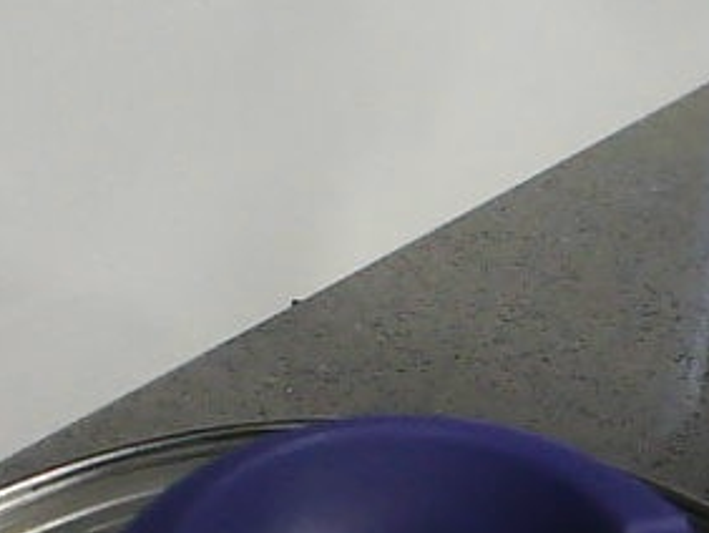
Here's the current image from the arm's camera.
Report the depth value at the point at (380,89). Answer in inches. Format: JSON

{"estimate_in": 19.5}

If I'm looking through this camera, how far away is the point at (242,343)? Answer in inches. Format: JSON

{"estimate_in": 18.8}

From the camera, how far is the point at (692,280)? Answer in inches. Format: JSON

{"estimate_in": 20.5}

